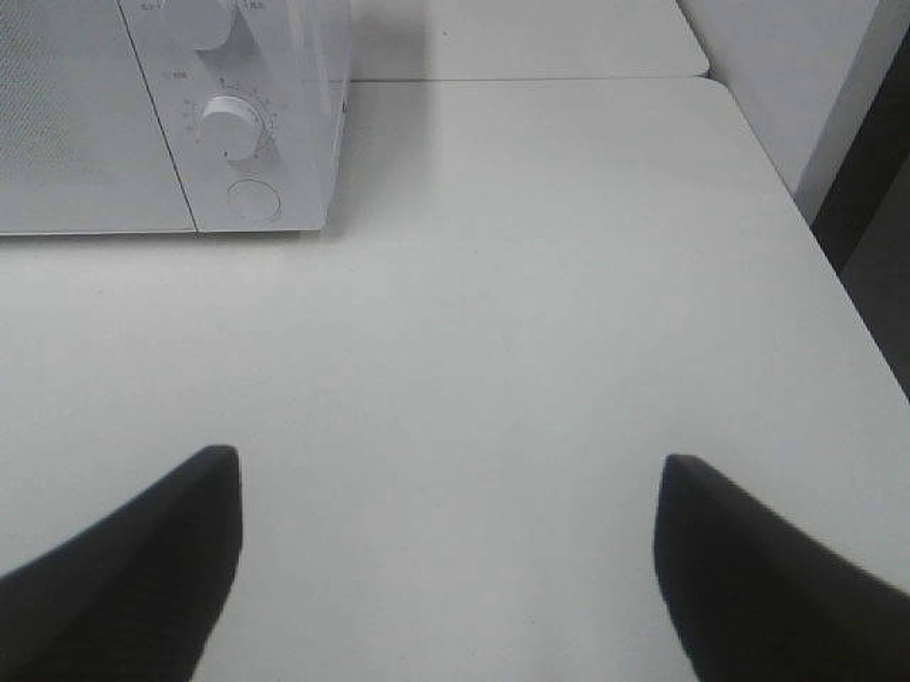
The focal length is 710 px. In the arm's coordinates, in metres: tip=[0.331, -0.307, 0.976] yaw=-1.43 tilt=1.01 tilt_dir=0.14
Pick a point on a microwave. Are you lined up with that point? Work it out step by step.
Microwave: pixel (157, 114)
Where the gripper would land, going straight down: below the image
Error right in the image ≈ -0.177 m
Error up in the image ≈ 0.323 m
Image right, in the arm's axes = (cos(yaw), sin(yaw)) = (cos(-1.43), sin(-1.43)) = (0.140, -0.990)
Image up, in the arm's axes = (-sin(yaw), cos(yaw)) = (0.990, 0.140)
Move = error right · image right + error up · image up = -0.177 · (0.140, -0.990) + 0.323 · (0.990, 0.140) = (0.295, 0.220) m
New position = tip + move = (0.331, -0.307) + (0.295, 0.220) = (0.626, -0.087) m
Length of the move = √(0.295² + 0.220²) = 0.368 m
Lined up (within 0.02 m)? 0.368 ≥ 0.02, so no
